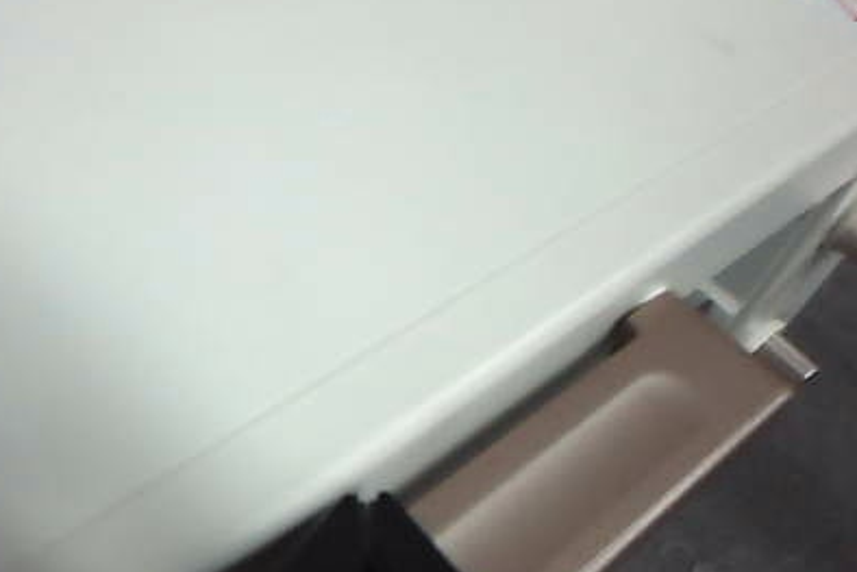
how far ahead along the gripper direction is the handle
=> Around 2.4cm.
What direction, left or right, puts the gripper in line with the handle?
=> Right.
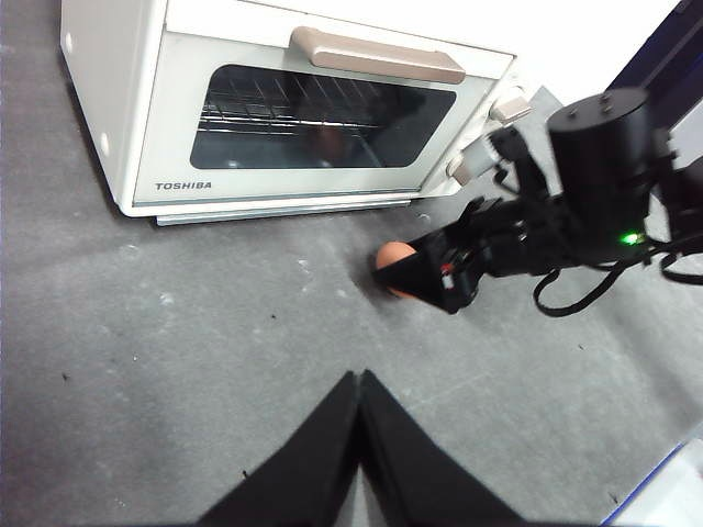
how far ahead along the gripper direction is the egg at (392, 253)
=> Around 33.4cm.
What direction, left or right, puts the gripper in line with the egg at (392, 253)?
=> Right.
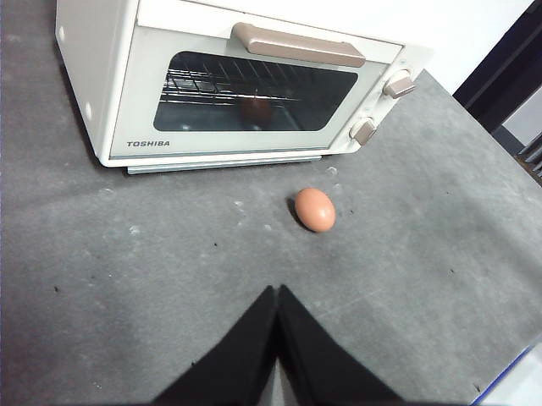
how far ahead along the gripper direction is the egg
=> Around 32.3cm.
What direction, left or right, puts the gripper in line with the egg?
=> Right.
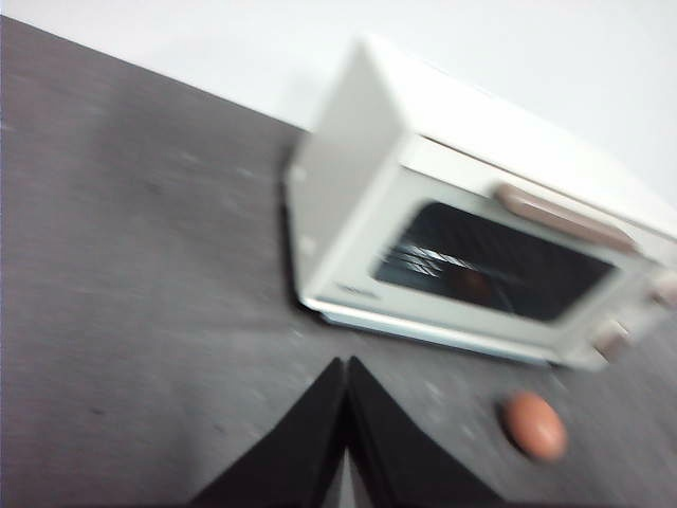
how far ahead along the gripper direction is the egg
=> Around 24.1cm.
What direction, left or right, puts the gripper in line with the egg?
=> Right.
